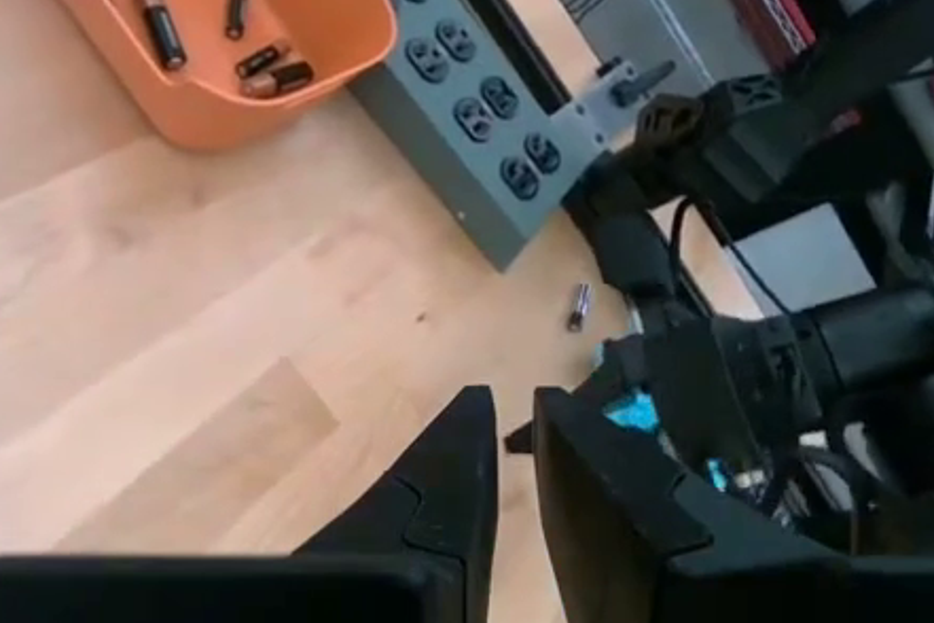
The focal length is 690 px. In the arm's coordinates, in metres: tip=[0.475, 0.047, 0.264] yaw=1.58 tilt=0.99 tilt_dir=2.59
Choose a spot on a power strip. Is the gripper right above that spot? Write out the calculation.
Power strip: at (500, 162)
Where the gripper would land: (94, 543)
Gap right in the image ≈ 0.202 m
Gap up in the image ≈ 0.261 m
Image right, in the arm's axes = (cos(yaw), sin(yaw)) = (cos(1.58), sin(1.58)) = (-0.009, 1.000)
Image up, in the arm's axes = (-sin(yaw), cos(yaw)) = (-1.000, -0.009)
Move = gap right × image right + gap up × image up = 0.202 × (-0.009, 1.000) + 0.261 × (-1.000, -0.009) = (-0.263, 0.200) m
Goal = tip + move = (0.475, 0.047) + (-0.263, 0.200) = (0.212, 0.247) m
Length of the move = √((-0.263)² + 0.200²) = 0.330 m
Lined up (within 0.02 m)? 0.330 ≥ 0.02, so no
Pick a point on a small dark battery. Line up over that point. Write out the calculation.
Small dark battery: at (162, 30)
Where the gripper would land: (94, 543)
Gap right in the image ≈ -0.024 m (as if seen from straight overhead; perspective puts the point's pixel right of the landing spot)
Gap up in the image ≈ 0.267 m
Image right, in the arm's axes = (cos(yaw), sin(yaw)) = (cos(1.58), sin(1.58)) = (-0.009, 1.000)
Image up, in the arm's axes = (-sin(yaw), cos(yaw)) = (-1.000, -0.009)
Move = gap right × image right + gap up × image up = -0.024 × (-0.009, 1.000) + 0.267 × (-1.000, -0.009) = (-0.267, -0.026) m
Goal = tip + move = (0.475, 0.047) + (-0.267, -0.026) = (0.208, 0.021) m
Length of the move = √((-0.267)² + (-0.026)²) = 0.268 m
Lined up to begin with (within 0.02 m)? 0.268 ≥ 0.02, so no
